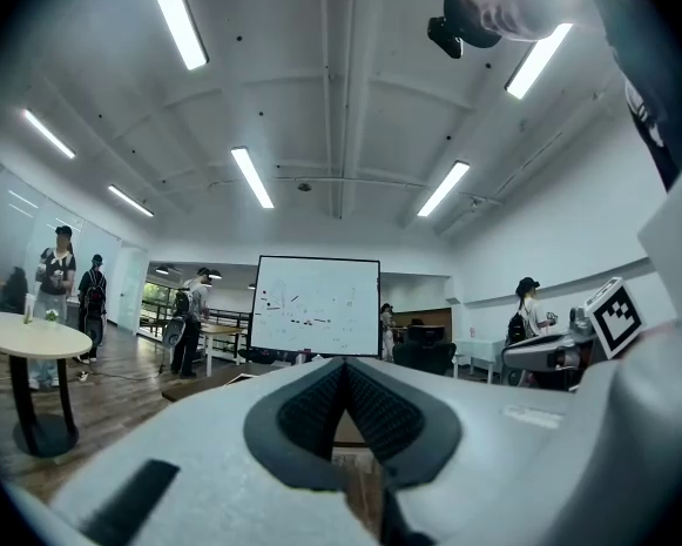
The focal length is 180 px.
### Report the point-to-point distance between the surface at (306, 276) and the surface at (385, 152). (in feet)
7.2

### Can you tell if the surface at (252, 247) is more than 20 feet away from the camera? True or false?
False.

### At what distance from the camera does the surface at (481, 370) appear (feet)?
8.9

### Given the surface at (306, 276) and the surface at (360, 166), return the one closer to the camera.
surface at (306, 276)

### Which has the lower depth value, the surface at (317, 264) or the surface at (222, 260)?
surface at (317, 264)

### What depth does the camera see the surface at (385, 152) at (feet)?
7.5

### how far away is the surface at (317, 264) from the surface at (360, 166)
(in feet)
6.5

